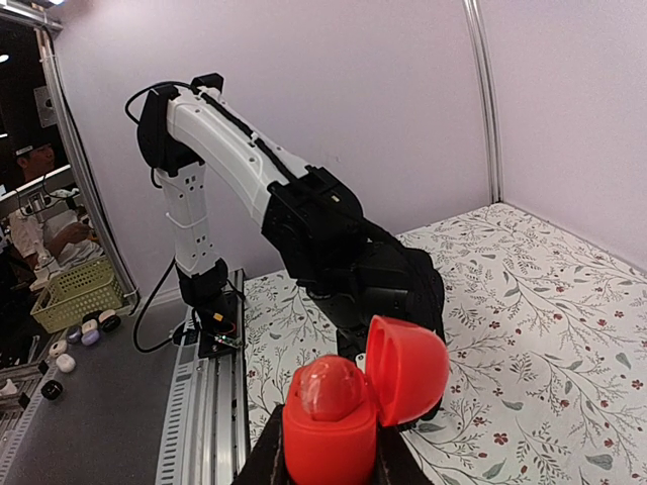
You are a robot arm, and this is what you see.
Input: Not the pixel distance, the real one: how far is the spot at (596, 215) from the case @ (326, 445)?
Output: 761 mm
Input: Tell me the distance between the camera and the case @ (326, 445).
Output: 59 mm
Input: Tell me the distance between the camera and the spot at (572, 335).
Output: 392 mm
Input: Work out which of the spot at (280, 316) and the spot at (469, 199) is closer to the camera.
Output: the spot at (280, 316)
